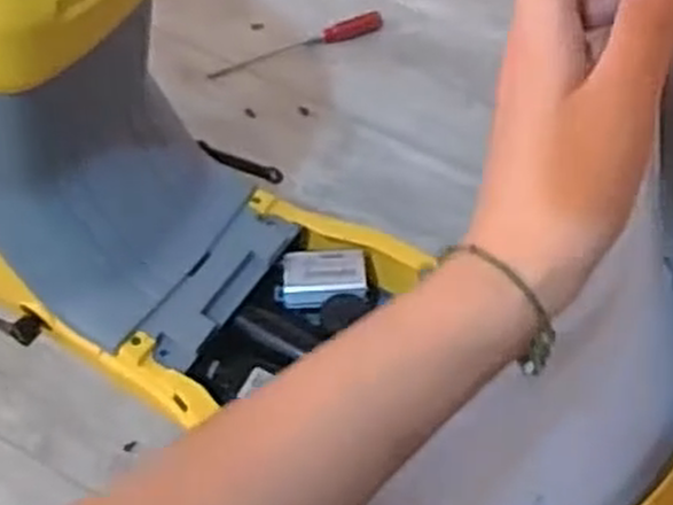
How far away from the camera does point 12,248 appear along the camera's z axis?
2.536ft

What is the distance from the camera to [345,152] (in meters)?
1.22

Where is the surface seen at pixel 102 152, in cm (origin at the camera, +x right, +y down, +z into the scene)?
(-19.8, -8.3, 76.5)

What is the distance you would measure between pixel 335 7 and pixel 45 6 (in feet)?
2.51

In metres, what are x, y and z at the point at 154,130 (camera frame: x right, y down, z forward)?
(-0.163, -0.107, 0.814)

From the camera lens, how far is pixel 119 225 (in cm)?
79.6

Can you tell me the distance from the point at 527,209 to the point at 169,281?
0.58 m

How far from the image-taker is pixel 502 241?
31.5cm

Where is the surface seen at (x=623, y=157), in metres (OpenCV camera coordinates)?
(0.091, -0.030, 0.300)

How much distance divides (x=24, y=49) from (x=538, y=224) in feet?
1.49

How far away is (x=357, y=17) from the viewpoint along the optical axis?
1279 mm

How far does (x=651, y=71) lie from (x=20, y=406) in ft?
2.99

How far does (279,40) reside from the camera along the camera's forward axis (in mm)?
1301

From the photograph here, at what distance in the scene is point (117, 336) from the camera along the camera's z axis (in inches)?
32.45

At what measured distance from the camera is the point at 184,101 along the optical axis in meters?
1.19

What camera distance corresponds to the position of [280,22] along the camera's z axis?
1314 millimetres
